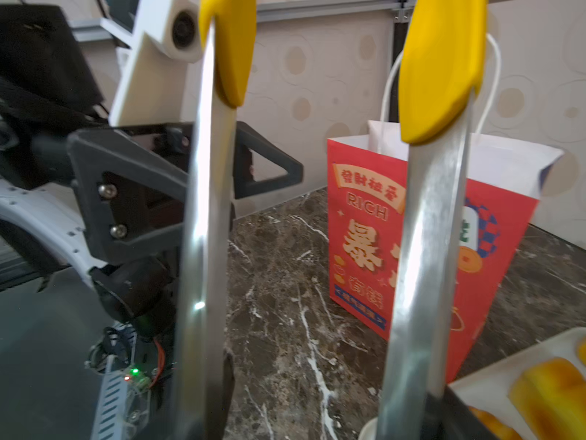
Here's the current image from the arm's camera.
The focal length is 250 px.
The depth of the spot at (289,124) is 70.5 cm.
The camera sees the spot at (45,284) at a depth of 60.1 cm.
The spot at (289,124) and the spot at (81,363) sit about 64.0 cm from each other.
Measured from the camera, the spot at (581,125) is 41.0 cm away.
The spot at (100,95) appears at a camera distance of 20.0 cm.
